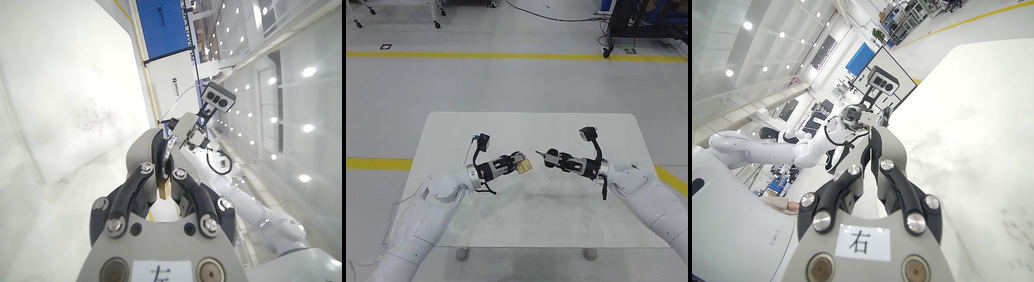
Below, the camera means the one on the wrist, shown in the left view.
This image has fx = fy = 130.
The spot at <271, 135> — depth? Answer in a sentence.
In this image, the depth of the spot at <271, 135> is roughly 5.15 metres.
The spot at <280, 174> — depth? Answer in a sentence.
In this image, the depth of the spot at <280, 174> is roughly 5.20 metres.
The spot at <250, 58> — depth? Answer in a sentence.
In this image, the depth of the spot at <250, 58> is roughly 4.85 metres.
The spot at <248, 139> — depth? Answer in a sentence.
In this image, the depth of the spot at <248, 139> is roughly 6.76 metres.
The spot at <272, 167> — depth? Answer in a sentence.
In this image, the depth of the spot at <272, 167> is roughly 5.58 metres.
